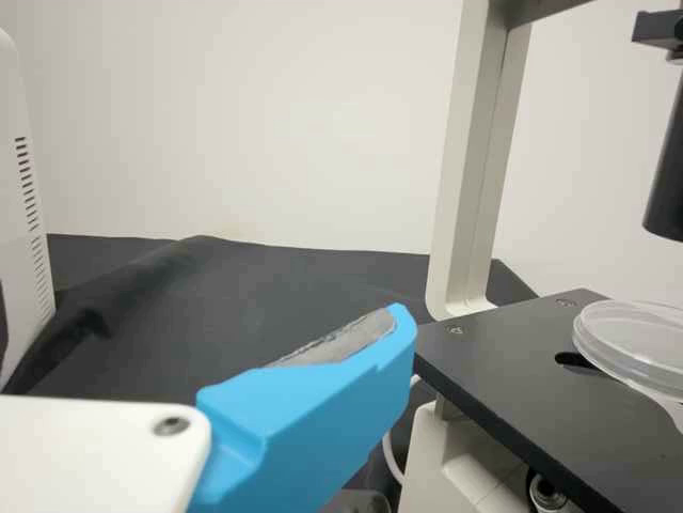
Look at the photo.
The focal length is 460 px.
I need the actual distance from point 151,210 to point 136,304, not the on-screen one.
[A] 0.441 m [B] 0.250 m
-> A
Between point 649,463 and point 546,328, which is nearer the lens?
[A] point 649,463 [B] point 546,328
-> A
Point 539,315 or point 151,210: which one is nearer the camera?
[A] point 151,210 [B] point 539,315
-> B
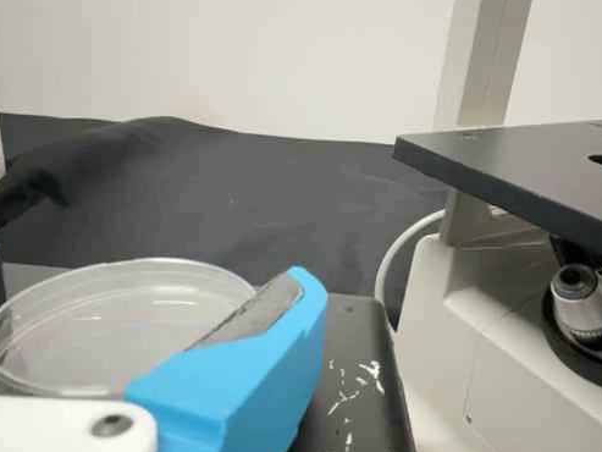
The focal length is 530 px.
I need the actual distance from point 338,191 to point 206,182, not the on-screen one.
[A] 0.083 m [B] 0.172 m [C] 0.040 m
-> B
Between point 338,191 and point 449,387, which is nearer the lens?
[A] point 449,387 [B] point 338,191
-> A
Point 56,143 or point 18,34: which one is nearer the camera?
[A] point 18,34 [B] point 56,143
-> B
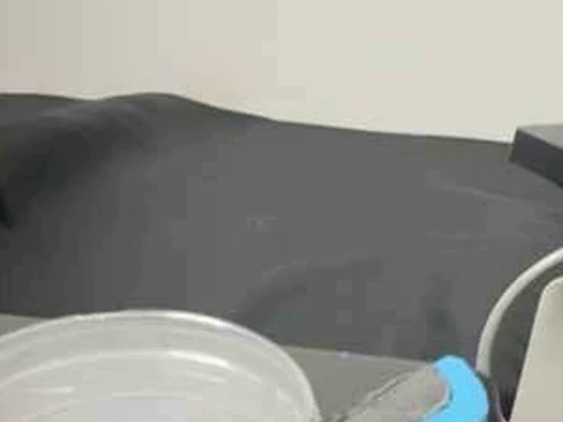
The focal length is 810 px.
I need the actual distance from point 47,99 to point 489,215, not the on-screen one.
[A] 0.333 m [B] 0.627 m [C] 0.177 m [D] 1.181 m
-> B
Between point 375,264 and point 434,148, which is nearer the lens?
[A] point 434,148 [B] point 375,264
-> B
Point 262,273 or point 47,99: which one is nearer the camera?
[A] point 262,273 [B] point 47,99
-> A
